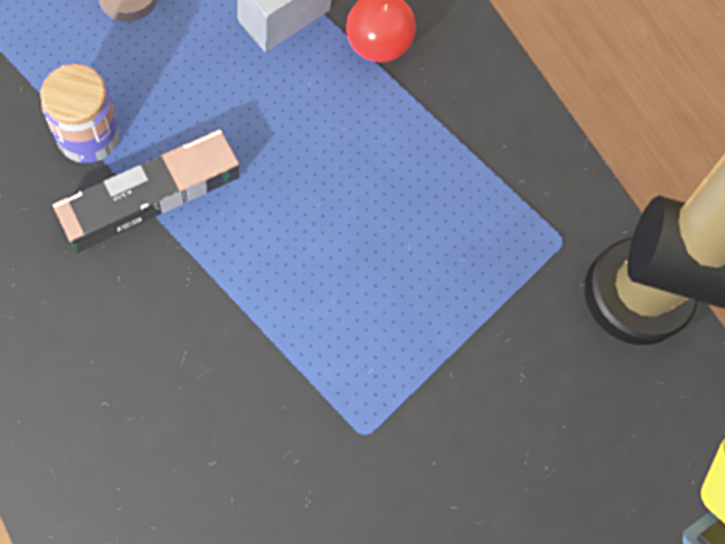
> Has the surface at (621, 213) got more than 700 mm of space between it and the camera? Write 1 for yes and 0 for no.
1
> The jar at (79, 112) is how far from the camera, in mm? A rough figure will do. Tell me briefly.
Somewhere near 936 mm.
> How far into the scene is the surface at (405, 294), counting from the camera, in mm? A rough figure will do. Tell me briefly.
It's roughly 1031 mm from the lens.
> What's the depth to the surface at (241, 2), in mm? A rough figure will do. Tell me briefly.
Looks like 1059 mm.
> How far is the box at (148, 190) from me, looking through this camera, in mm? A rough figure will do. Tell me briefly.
Maybe 991 mm.
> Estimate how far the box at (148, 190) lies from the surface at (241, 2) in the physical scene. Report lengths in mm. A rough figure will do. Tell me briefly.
Approximately 245 mm.
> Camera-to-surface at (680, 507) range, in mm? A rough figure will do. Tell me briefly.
Its depth is about 1002 mm.
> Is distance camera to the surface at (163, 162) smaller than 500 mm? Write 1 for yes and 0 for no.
0
